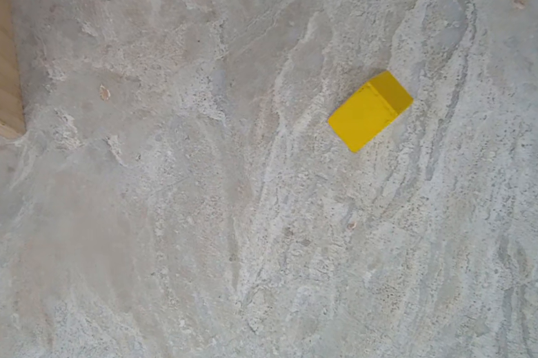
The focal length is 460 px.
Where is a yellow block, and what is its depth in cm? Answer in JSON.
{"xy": [370, 112], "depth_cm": 32.1}
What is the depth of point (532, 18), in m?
0.350
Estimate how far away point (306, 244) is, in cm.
32.2
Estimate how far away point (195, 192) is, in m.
0.333
